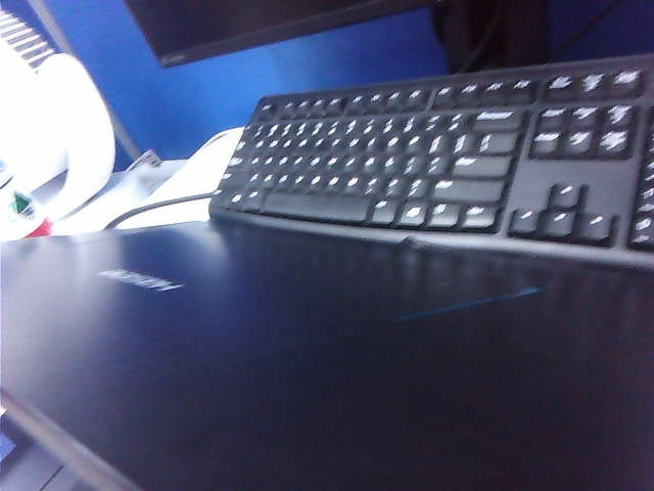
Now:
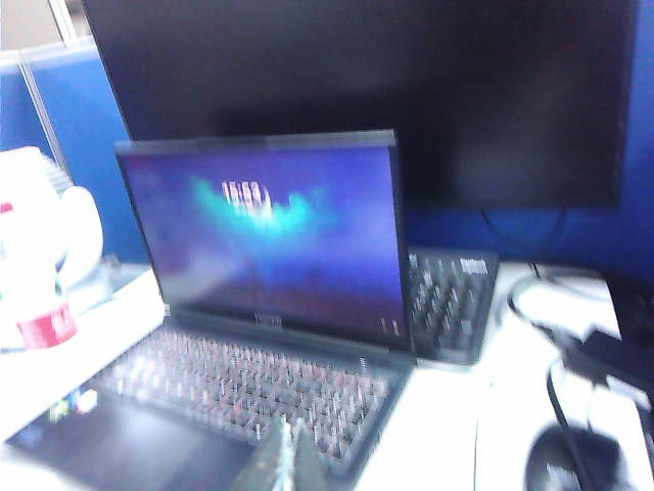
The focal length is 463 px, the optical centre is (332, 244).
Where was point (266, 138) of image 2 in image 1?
out of view
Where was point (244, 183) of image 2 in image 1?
out of view
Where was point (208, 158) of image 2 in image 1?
out of view
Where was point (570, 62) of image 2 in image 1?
out of view
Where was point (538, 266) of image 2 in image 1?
out of view
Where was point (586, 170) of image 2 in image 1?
out of view
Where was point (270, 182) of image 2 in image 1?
out of view
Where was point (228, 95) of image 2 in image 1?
out of view
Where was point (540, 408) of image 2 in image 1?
out of view
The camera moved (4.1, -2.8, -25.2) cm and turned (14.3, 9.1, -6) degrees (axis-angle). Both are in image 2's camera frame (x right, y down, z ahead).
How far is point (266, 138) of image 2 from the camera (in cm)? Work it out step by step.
Match in image 1: out of view, so can't triangulate
Estimated depth ≈ 45.1 cm
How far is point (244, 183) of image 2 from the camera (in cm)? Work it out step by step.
Match in image 1: out of view, so can't triangulate
Estimated depth ≈ 48.3 cm
